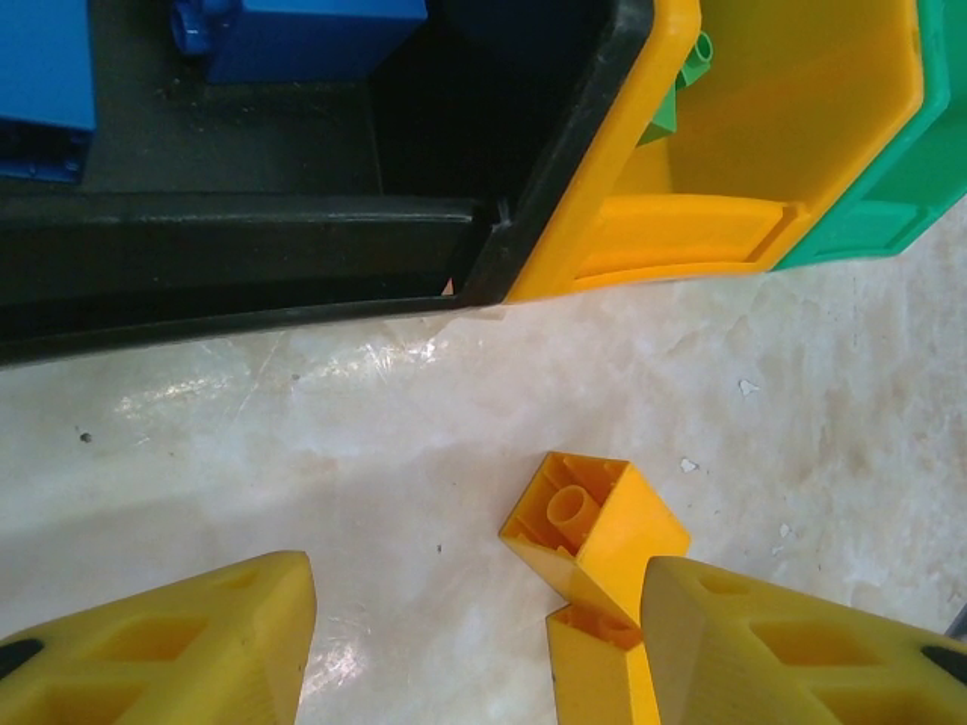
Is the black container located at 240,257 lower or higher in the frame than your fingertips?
Higher.
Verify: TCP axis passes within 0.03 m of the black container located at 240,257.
No.
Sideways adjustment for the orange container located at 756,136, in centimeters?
9.1 cm to the right.
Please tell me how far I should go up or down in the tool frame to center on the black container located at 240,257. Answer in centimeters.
4.6 cm up.
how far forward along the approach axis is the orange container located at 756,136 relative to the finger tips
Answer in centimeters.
13.9 cm.
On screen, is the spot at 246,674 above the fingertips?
No.
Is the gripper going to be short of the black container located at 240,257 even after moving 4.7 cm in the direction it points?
No.
